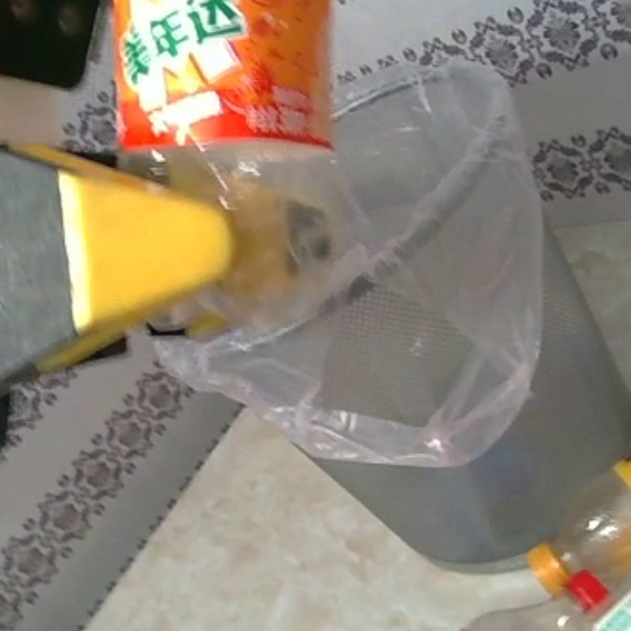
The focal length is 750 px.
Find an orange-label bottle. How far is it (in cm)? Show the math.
Location: (223, 33)
Edge pixels: (114, 53), (327, 49)
Span in pixels = √((327 − 114)² + (53 − 49)²) = 213 px
True span ≈ 5.2 cm
Depth = focal length × true span / span in pixels = 750 × 5.2 / 213 = 18.3 cm
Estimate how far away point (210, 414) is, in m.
0.973
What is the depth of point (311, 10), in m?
0.175
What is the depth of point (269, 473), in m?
0.796
